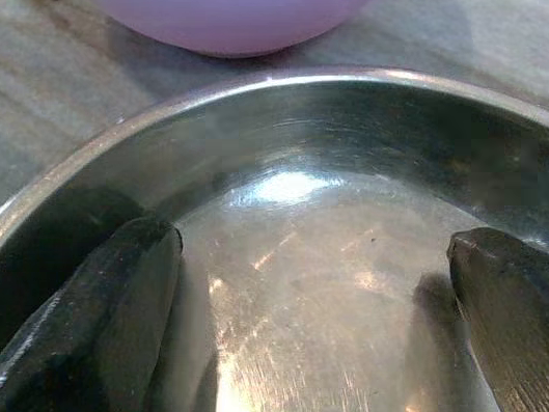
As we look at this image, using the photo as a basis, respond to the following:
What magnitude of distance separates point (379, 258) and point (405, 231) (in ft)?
0.04

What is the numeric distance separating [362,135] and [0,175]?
9.8cm

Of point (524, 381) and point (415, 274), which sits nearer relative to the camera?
point (524, 381)

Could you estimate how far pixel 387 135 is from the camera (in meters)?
0.11

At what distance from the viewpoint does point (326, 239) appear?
0.369ft

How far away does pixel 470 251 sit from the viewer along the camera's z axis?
9.1 cm

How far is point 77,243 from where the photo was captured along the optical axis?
3.73 inches

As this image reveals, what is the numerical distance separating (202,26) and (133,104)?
32mm

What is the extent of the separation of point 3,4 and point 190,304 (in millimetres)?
139

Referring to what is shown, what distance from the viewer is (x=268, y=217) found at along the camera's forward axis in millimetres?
115

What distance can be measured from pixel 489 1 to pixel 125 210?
0.16 m

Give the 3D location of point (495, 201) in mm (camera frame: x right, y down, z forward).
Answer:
(58, -1, 110)

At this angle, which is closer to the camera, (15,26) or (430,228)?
(430,228)

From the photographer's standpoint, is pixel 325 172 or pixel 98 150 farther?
pixel 325 172

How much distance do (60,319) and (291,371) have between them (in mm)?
53

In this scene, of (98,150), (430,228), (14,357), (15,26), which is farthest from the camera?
(15,26)

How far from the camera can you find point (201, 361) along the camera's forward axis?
9.6 centimetres

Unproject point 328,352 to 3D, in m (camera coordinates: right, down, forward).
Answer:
(0.013, 0.034, 0.097)

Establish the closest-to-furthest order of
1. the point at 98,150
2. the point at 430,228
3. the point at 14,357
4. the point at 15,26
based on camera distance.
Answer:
the point at 14,357
the point at 98,150
the point at 430,228
the point at 15,26

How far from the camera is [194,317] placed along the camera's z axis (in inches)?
3.98

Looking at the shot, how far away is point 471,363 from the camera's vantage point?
9.5 cm

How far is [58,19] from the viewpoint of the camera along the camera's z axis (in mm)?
153

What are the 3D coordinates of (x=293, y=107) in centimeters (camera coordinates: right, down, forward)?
(0.5, -2.5, 10.6)
